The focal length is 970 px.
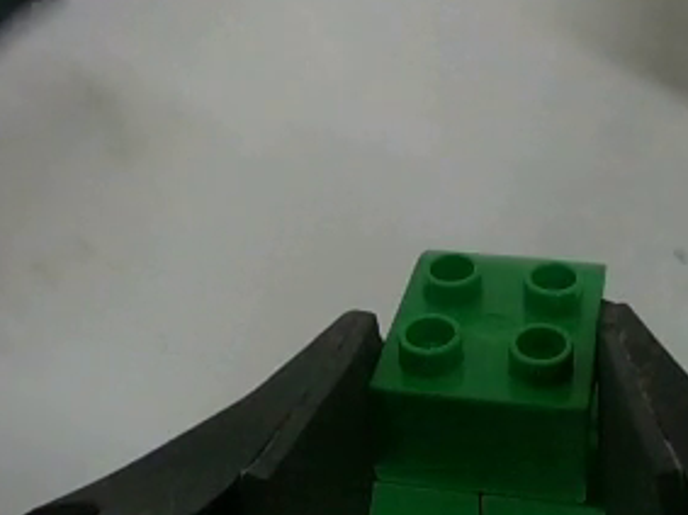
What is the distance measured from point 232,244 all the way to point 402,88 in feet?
0.23

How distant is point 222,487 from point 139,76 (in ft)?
0.85

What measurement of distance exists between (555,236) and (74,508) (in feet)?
0.62

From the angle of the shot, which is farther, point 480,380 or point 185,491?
point 480,380

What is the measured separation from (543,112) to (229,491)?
194 millimetres

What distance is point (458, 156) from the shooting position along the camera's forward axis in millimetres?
269

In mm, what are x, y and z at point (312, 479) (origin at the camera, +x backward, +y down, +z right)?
(-101, 22, -3)

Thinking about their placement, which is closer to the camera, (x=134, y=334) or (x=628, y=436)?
(x=628, y=436)

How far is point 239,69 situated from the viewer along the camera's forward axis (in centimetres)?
30.8

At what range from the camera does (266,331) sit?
29.6 cm

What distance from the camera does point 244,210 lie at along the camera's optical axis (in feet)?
0.99

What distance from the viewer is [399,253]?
0.907 ft

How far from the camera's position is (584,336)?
13.5 cm

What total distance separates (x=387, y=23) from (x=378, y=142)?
0.117 ft

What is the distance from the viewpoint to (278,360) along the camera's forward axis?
29.4 centimetres

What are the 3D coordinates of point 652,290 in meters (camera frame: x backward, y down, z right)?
(-0.240, 0.009, 0.079)

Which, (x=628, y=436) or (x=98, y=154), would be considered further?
(x=98, y=154)

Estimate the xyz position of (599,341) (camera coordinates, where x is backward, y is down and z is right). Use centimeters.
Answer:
(-12.7, 1.1, 3.4)

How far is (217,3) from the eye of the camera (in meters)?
0.31

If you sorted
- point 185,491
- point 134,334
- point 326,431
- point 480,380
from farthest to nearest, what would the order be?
point 134,334, point 480,380, point 326,431, point 185,491

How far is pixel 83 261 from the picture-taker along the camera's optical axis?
332mm

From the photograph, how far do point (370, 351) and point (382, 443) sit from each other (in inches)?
0.52

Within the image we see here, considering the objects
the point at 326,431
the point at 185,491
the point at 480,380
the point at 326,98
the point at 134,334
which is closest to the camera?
the point at 185,491
